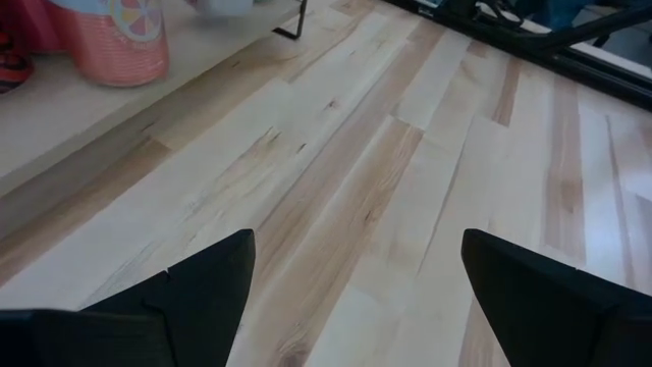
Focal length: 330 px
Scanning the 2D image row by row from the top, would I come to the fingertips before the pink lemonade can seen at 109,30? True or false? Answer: false
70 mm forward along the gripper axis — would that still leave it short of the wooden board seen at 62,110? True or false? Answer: true
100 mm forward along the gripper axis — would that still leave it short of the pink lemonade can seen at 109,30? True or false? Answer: true
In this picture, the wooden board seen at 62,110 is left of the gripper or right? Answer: left
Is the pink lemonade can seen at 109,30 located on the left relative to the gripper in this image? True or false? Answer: true
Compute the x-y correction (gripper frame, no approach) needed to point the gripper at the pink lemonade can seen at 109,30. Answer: left by 152 mm, up by 78 mm
